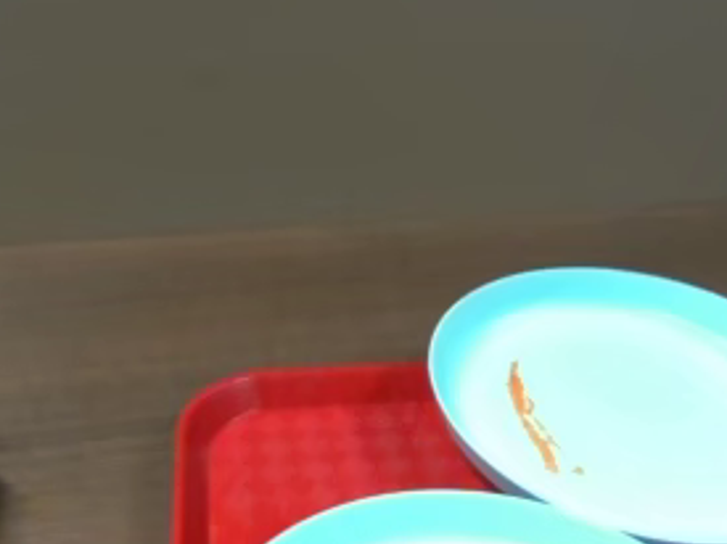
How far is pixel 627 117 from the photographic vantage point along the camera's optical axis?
643mm

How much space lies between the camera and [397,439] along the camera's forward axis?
0.399 m

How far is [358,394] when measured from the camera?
423 millimetres

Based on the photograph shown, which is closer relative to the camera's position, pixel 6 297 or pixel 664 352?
pixel 664 352

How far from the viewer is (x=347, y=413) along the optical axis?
0.416 m

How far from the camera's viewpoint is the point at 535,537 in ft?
1.060

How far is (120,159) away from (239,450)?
27.1 cm

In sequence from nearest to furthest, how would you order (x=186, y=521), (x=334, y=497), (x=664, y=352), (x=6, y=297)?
1. (x=186, y=521)
2. (x=334, y=497)
3. (x=664, y=352)
4. (x=6, y=297)

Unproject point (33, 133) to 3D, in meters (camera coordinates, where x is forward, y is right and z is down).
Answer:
(0.555, -0.221, -0.093)

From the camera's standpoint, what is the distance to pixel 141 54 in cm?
54.9

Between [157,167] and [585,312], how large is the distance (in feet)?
0.981

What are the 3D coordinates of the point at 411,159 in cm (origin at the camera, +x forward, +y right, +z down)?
(62.3, 3.1, -7.9)

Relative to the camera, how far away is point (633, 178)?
0.666m

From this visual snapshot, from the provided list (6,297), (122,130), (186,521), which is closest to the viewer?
(186,521)

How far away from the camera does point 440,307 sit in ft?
1.713

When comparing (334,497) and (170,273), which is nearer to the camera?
(334,497)

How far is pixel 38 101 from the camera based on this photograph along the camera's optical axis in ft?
1.797

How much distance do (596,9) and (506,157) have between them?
111mm

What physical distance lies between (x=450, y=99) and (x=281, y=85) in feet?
0.385

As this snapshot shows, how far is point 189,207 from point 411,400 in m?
0.253

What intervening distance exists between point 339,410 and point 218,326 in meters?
0.112

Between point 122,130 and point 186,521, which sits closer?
point 186,521

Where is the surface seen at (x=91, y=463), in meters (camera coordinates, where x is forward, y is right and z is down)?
(0.375, -0.124, 0.087)
